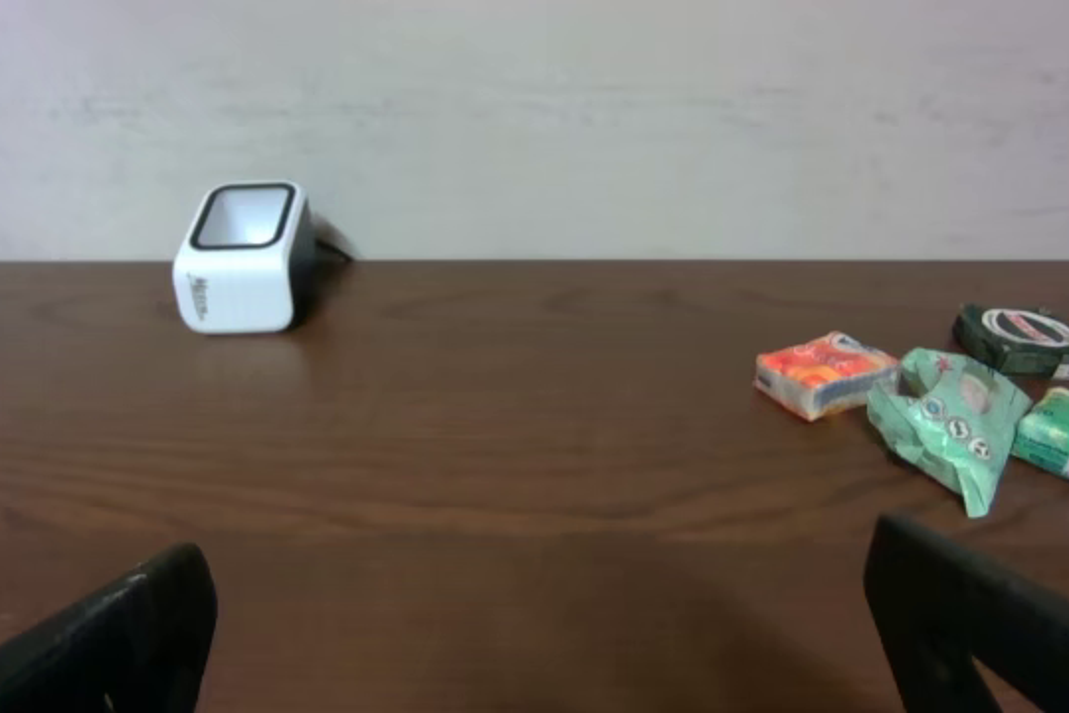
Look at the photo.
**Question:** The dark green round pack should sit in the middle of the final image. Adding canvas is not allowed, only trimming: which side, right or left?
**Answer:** left

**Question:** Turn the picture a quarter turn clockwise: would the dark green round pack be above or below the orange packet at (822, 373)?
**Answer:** below

